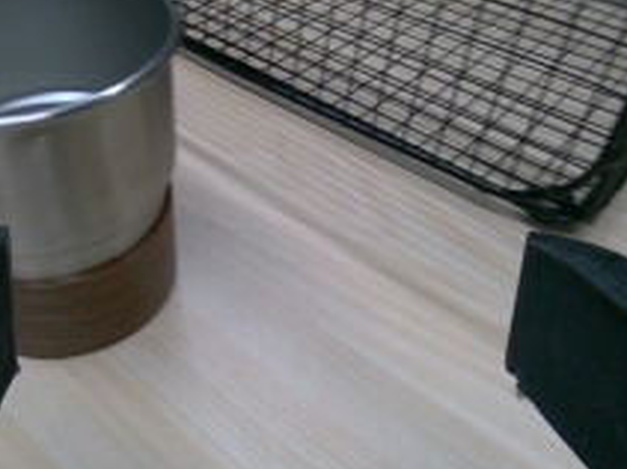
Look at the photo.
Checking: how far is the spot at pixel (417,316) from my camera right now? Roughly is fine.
About 0.20 m
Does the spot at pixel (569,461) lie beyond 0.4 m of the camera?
No
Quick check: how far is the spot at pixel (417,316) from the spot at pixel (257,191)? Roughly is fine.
About 0.07 m
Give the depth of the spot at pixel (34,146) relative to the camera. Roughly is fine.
About 0.12 m
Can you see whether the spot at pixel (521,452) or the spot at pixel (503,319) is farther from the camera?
The spot at pixel (503,319)
